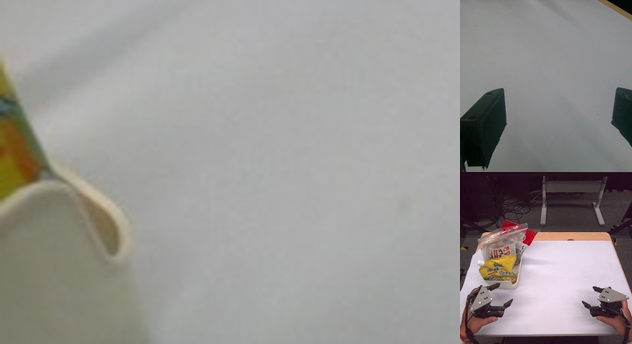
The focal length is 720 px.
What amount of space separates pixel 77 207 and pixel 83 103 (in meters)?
0.174

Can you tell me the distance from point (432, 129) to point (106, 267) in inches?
6.19

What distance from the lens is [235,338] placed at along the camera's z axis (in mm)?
221

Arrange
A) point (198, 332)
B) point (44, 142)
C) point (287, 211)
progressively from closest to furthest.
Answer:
point (198, 332) < point (287, 211) < point (44, 142)

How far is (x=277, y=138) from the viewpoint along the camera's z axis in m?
0.292

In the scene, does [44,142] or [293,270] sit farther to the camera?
[44,142]

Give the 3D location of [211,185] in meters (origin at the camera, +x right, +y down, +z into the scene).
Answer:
(-0.007, 0.005, 0.276)

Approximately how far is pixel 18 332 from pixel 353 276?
114 millimetres

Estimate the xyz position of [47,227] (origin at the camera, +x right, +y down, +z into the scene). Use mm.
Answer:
(-41, 13, 159)

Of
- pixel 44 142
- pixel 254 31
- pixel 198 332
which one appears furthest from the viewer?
pixel 254 31

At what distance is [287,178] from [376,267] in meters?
0.055

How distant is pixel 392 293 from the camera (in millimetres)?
226

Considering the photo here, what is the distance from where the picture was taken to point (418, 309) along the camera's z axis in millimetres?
219

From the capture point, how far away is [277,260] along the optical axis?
24.3cm

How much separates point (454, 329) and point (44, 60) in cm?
24.4

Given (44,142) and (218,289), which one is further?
(44,142)

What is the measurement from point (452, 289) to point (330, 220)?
0.163 ft

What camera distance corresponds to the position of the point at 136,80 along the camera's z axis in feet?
1.108

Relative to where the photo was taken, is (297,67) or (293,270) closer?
(293,270)

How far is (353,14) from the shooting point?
35.3cm

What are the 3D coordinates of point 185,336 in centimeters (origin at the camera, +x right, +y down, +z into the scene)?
(-1.4, 5.3, 22.5)

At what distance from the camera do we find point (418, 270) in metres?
0.231

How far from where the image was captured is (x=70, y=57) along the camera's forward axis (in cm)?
36.3
